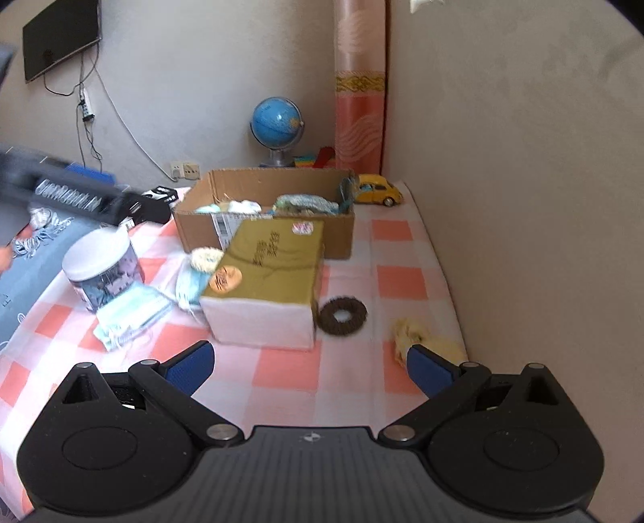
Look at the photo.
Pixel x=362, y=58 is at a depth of 67.1 cm.
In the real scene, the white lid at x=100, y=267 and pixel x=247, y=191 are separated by 25.8 cm, point to point.
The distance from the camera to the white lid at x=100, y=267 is 26.8 cm.
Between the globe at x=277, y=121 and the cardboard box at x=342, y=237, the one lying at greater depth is the globe.
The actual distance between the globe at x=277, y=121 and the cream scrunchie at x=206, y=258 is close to 89.3 cm.
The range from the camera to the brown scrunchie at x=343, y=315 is 29.1 cm.
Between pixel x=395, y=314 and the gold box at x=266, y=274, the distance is 13.5 cm.
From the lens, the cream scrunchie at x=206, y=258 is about 30.9 cm away.
